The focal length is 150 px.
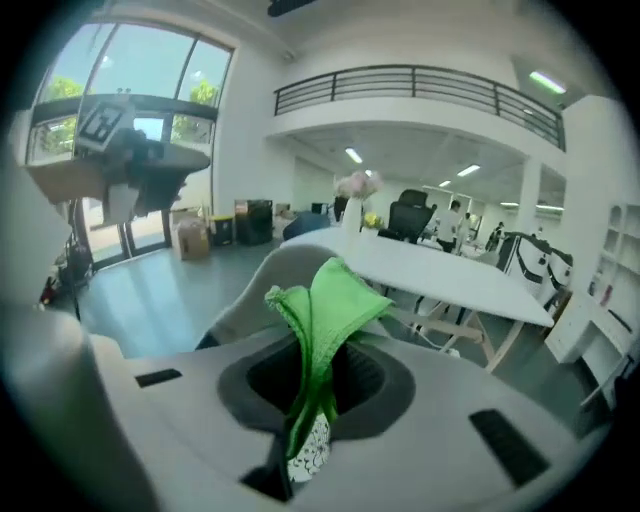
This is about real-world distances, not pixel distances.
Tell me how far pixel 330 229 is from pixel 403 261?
0.534 m

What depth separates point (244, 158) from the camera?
8.757 ft

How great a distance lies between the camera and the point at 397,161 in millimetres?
3810

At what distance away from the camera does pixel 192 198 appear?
2.288 m

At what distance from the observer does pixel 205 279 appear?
1551 mm

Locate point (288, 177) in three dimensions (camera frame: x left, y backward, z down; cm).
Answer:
(87.7, -393.0, -217.9)

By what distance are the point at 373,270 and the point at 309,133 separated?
13.143 feet

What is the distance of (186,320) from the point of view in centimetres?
98.4

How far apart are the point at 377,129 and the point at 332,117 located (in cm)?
97.3

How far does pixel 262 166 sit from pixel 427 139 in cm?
360.1

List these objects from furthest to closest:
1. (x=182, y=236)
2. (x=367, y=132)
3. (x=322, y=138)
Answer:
1. (x=322, y=138)
2. (x=367, y=132)
3. (x=182, y=236)

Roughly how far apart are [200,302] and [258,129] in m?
3.539

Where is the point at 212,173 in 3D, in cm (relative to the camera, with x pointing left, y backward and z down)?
(213.9, -242.5, -162.6)

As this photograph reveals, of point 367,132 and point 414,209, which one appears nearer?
point 414,209

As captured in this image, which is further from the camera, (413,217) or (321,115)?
(321,115)

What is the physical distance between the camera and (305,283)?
1.379ft

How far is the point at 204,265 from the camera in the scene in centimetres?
183.0

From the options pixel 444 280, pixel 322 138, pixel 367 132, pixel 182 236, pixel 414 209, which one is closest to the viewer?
pixel 444 280

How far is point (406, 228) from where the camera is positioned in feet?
4.654

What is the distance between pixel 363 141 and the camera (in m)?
3.069

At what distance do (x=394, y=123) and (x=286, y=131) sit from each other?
2.081 meters

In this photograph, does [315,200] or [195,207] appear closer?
[195,207]

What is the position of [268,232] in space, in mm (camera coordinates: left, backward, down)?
(1036, -2948, -452)
